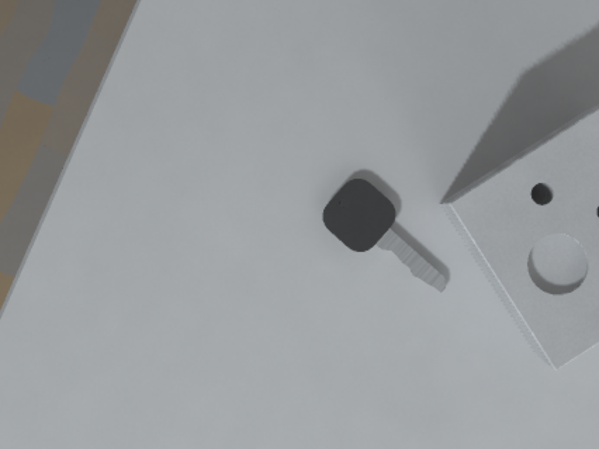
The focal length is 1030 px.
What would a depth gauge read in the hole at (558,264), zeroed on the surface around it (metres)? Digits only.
0.003

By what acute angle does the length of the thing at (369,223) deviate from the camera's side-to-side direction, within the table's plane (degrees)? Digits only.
42

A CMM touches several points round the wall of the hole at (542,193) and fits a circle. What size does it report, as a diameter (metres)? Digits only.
0.007

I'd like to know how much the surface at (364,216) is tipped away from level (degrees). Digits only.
0

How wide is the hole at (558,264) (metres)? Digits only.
0.020

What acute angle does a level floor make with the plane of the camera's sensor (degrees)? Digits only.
4

